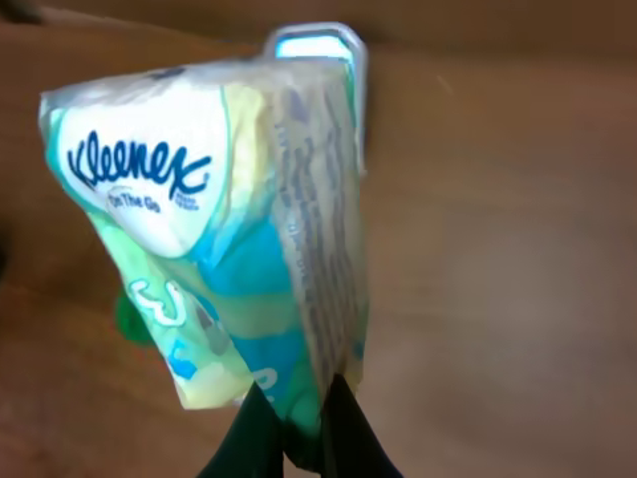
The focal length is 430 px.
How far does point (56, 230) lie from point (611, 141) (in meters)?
0.630

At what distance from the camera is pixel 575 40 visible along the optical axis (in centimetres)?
40.0

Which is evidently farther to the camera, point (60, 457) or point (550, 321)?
point (60, 457)

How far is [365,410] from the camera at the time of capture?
39.5 cm

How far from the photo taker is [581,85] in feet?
1.338

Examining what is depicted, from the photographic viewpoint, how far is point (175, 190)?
6.1cm

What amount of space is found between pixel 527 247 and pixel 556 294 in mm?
46

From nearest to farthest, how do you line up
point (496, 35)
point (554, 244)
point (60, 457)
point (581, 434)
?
point (581, 434), point (554, 244), point (496, 35), point (60, 457)

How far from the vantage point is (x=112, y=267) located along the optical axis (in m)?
0.511

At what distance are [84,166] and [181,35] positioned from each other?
1.911ft

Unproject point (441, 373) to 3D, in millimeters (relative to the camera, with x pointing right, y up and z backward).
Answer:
(109, -120, -384)

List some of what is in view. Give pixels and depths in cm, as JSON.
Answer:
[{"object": "tissue pack", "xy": [226, 226], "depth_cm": 6.2}]

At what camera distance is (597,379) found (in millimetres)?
351

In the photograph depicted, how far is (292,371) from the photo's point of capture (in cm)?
7.4

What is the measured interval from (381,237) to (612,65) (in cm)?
26.9

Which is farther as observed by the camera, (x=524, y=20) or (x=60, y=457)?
(x=60, y=457)

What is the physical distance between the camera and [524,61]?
1.404ft

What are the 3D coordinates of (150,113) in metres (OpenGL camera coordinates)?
(-0.024, 0.018, -0.061)
